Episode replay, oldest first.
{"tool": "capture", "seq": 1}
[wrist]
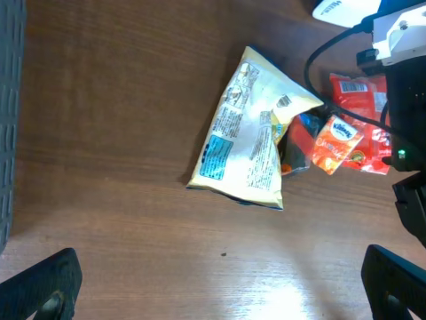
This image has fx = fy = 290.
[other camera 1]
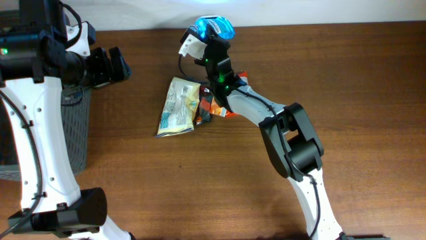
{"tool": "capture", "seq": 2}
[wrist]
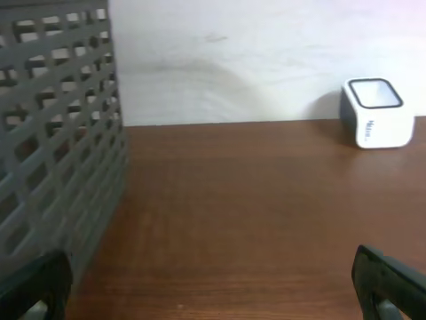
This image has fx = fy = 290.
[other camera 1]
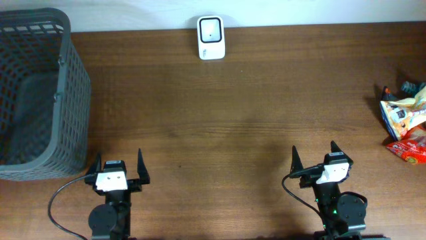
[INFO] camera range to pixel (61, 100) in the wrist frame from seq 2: 23 centimetres.
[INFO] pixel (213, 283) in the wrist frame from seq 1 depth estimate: 44 centimetres.
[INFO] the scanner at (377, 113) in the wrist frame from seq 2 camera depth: 46 centimetres.
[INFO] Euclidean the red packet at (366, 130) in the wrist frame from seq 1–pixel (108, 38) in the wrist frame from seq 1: 40 centimetres.
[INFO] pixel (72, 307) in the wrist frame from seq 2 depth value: 27 centimetres.
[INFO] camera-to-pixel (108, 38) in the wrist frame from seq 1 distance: 38 centimetres.
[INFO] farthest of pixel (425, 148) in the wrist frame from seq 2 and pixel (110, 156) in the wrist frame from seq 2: Pixel (425, 148) in the wrist frame from seq 2.
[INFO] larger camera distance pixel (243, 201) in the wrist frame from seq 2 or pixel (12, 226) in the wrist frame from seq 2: Pixel (243, 201) in the wrist frame from seq 2.
